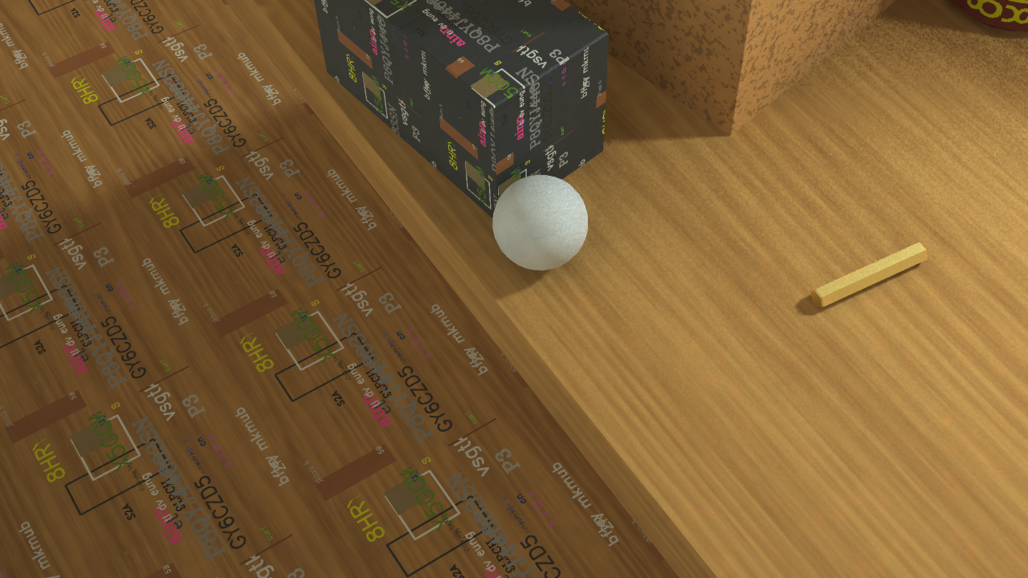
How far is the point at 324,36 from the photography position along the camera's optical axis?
2.083ft

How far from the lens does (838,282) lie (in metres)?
0.569

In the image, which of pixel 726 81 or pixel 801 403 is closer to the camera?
pixel 801 403

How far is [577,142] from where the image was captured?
604 mm

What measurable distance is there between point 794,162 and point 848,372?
0.367 feet

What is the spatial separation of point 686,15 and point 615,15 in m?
0.048

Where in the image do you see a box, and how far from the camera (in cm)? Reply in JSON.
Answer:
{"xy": [475, 83], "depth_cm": 55.1}

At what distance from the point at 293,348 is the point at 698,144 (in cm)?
93.1

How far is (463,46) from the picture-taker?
0.563 meters

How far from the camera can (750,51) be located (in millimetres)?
592

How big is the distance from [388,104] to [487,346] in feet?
2.880

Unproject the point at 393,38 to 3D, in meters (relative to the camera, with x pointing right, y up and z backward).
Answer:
(-0.050, 0.105, -0.578)

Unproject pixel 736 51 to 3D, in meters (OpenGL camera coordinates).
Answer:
(0.095, 0.101, -0.590)

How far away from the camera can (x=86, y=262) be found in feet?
5.139

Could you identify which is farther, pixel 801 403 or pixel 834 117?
pixel 834 117

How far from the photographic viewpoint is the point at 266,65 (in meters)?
1.747

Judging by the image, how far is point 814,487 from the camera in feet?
1.715
